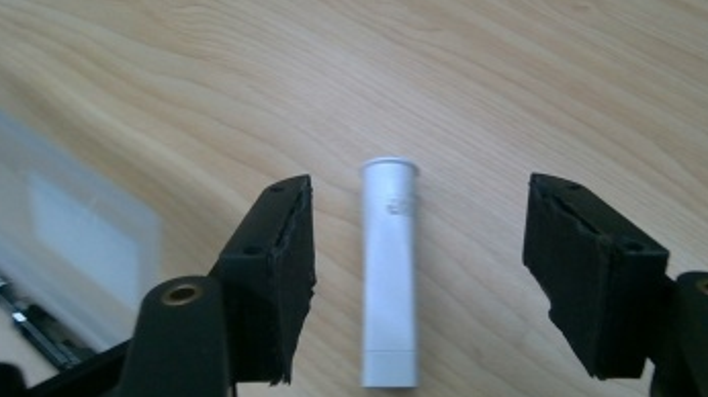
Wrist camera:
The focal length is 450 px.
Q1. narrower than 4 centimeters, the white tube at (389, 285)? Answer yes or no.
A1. Yes.

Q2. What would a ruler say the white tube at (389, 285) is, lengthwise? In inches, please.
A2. Around 3.4 inches long.

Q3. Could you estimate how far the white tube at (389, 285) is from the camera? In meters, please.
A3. It's 0.166 meters away.

